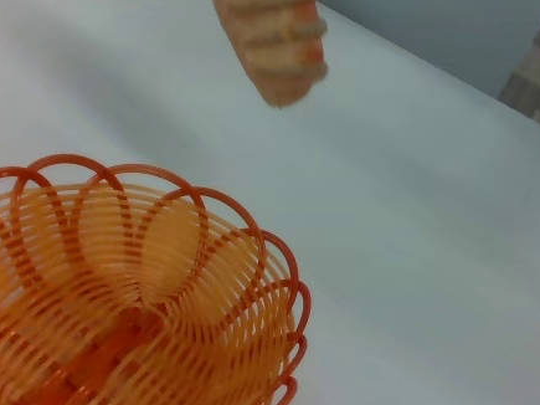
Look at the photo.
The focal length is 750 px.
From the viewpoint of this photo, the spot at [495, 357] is 39cm away.
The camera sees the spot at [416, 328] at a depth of 39cm.
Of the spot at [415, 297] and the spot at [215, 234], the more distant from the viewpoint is the spot at [415, 297].
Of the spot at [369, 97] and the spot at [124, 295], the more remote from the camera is the spot at [369, 97].
